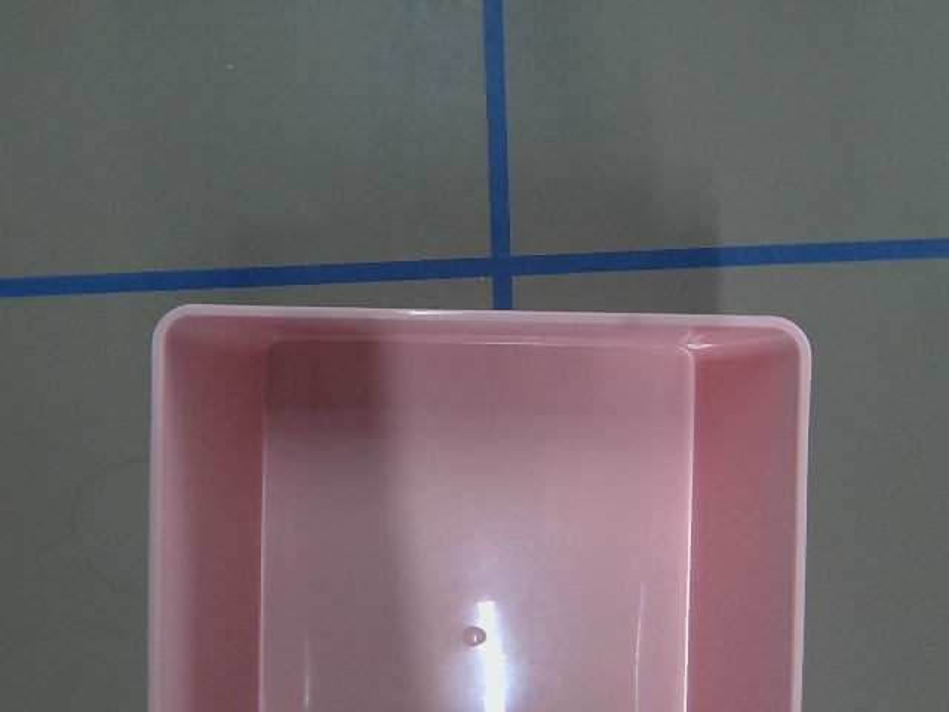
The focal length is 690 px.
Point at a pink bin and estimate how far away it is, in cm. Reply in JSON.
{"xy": [420, 511], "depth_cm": 35.2}
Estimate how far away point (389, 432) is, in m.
0.35
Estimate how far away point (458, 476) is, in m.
0.35
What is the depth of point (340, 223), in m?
0.35
